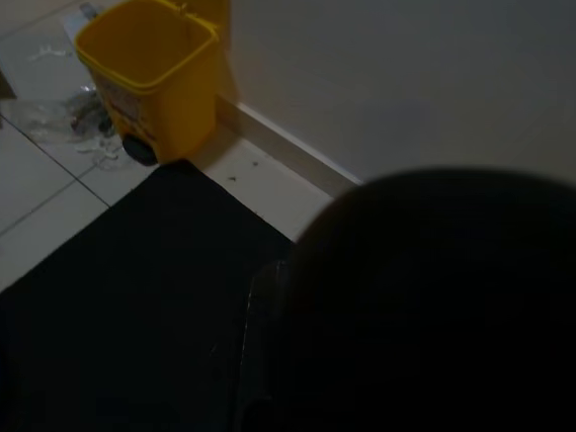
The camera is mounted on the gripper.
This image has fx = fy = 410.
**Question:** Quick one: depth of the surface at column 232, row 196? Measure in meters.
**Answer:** 0.997 m.

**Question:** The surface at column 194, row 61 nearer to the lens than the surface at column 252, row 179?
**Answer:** Yes.

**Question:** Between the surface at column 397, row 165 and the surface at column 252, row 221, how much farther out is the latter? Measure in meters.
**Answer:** 0.156 m.

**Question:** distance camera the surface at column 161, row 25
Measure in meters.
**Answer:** 0.931 m.

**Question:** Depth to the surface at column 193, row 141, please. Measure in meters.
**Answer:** 1.015 m.

